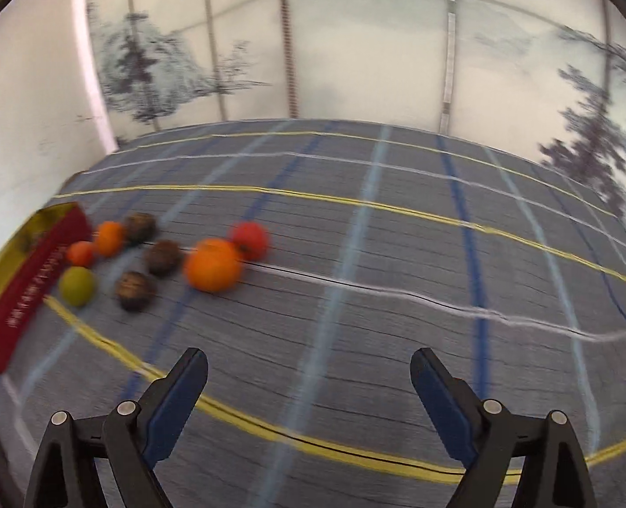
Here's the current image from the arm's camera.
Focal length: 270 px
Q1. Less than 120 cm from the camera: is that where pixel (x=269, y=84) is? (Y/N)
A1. Y

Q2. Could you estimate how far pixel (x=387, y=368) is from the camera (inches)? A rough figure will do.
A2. Pixel (x=387, y=368) sits about 5 in away.

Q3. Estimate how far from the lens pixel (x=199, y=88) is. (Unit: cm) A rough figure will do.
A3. Close to 104 cm.

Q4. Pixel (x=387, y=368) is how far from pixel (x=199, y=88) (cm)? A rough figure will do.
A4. It comes to 138 cm.

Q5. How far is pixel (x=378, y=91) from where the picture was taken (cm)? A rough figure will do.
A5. The depth is 71 cm.

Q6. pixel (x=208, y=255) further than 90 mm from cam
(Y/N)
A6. Y

